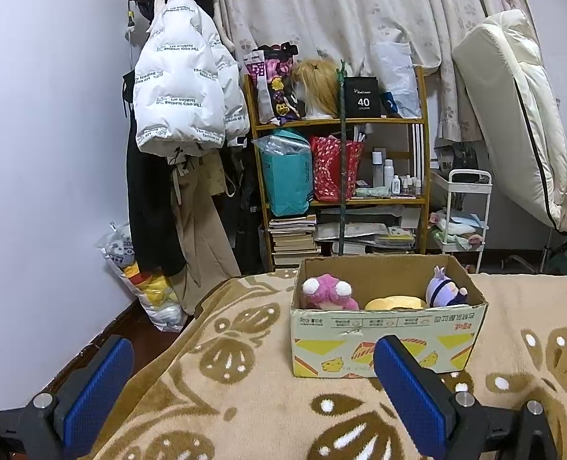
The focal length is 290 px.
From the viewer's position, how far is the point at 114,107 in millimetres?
1056

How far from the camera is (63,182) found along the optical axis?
838 millimetres

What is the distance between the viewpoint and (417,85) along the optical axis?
964mm

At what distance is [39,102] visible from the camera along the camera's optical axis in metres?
0.691

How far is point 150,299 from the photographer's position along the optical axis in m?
1.070

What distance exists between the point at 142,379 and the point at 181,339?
0.453 ft

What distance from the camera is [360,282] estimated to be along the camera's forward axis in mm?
438

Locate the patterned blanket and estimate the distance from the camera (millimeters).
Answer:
(258, 442), 260 millimeters

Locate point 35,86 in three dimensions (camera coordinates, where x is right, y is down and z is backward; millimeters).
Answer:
(-858, -555, -658)

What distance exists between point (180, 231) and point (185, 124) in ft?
1.556

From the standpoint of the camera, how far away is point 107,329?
1.015m

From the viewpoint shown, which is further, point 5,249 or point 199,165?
point 199,165

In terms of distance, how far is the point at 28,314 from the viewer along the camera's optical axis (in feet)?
2.175

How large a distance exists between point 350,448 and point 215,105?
87.7 cm

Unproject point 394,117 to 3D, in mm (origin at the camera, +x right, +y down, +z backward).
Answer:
(438, -441, -1017)

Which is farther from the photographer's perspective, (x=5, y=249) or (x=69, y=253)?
(x=69, y=253)

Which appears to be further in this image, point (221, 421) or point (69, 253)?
point (69, 253)

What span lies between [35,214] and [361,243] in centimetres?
127.6
